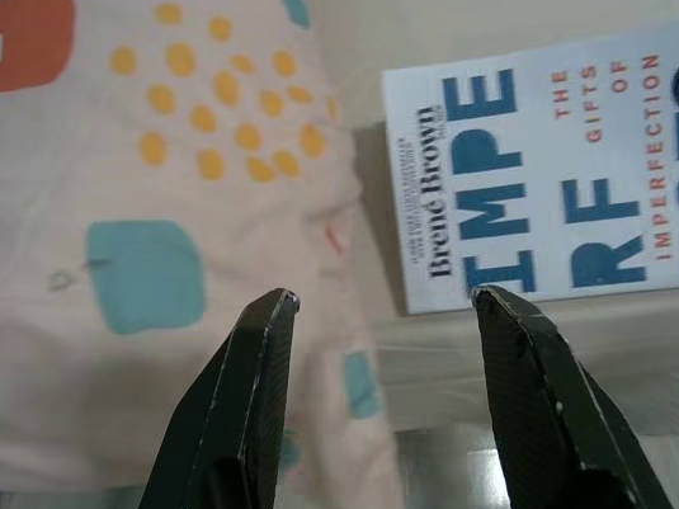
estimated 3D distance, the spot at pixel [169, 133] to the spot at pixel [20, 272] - 3.5 in.
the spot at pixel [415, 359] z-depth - 13.3 in.
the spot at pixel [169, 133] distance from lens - 9.8 in.
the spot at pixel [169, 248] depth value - 9.3 in.
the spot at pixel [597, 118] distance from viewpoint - 12.0 in.
